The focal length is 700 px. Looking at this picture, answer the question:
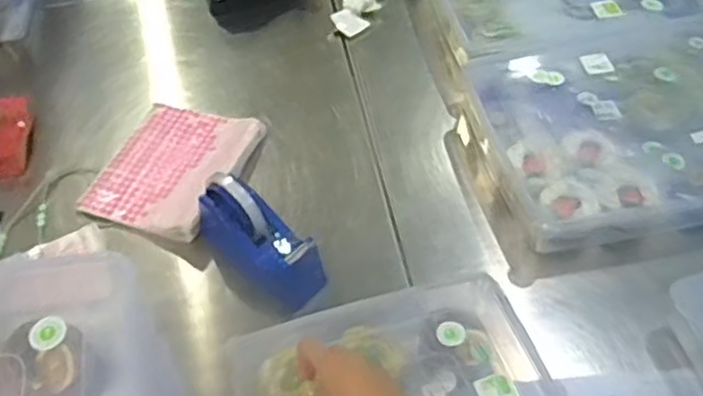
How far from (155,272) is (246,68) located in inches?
19.13

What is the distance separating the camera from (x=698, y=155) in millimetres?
808

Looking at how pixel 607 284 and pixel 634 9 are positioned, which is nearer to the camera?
pixel 607 284

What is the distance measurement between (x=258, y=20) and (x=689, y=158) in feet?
2.239

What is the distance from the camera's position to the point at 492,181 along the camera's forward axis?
34.36 inches

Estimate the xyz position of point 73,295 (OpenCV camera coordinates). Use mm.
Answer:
(-209, 74, 516)

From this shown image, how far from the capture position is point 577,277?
77.9 centimetres

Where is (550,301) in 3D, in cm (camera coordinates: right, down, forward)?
(21.0, 10.9, 75.0)

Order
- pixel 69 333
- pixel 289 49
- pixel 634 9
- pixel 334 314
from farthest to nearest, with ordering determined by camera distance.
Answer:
pixel 289 49 > pixel 634 9 > pixel 334 314 > pixel 69 333

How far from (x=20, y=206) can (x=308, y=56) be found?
1.671ft

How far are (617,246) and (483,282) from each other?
0.180 m

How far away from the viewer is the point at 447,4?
1024mm

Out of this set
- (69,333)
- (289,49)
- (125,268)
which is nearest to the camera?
(69,333)

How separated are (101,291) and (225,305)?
283 millimetres

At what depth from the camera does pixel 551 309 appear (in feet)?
2.448

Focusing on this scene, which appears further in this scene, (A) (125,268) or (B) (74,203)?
(B) (74,203)

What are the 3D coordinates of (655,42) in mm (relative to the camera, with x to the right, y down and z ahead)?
(406, -208, 948)

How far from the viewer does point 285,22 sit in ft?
3.729

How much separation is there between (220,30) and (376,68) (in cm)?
31.4

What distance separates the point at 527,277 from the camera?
82.2 centimetres

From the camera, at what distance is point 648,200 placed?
2.583 ft

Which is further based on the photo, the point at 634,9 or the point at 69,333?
the point at 634,9

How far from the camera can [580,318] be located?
74.3 centimetres
